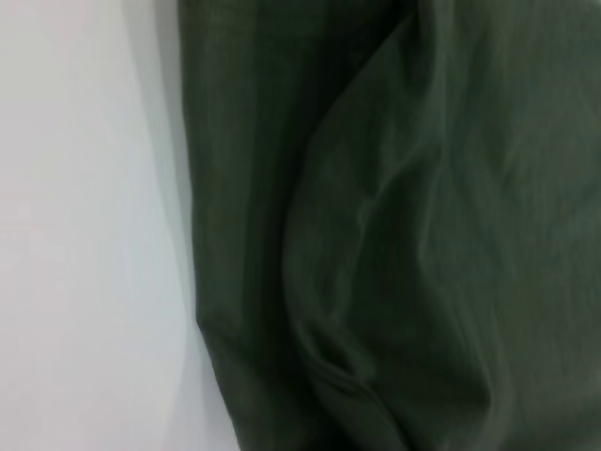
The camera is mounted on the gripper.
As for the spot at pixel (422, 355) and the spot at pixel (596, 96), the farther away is the spot at pixel (596, 96).
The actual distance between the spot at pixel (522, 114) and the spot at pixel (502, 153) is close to 2.0 centimeters.
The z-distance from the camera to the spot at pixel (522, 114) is 25.5 centimeters.
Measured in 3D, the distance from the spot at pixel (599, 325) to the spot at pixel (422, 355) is 12.3 centimeters.
